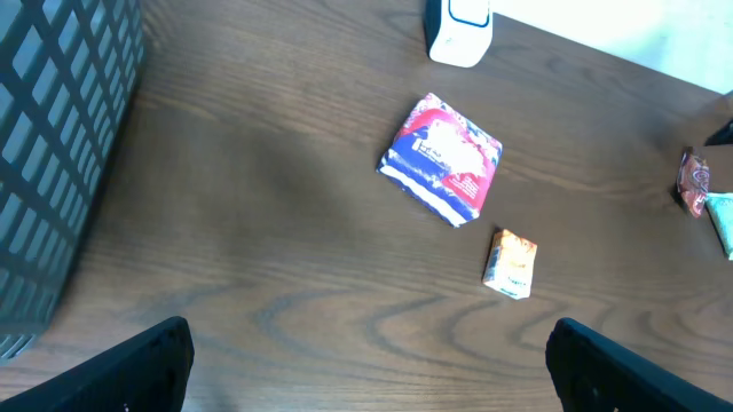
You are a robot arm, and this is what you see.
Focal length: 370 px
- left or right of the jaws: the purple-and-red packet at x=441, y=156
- Right.
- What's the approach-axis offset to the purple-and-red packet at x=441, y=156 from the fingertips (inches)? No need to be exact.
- Roughly 15 inches.
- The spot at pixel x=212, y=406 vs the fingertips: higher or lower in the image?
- Lower.
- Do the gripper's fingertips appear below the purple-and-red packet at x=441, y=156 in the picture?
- Yes.
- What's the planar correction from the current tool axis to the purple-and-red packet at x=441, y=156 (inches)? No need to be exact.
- Right by 4 inches, down by 3 inches.
